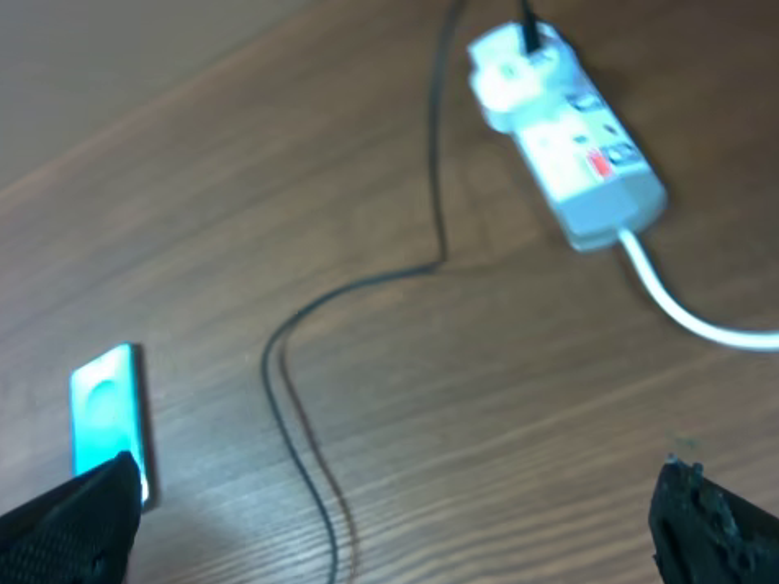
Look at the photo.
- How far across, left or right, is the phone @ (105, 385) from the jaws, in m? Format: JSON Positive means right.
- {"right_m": -0.254}
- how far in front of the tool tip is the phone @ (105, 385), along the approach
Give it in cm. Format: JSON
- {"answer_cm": 30.8}
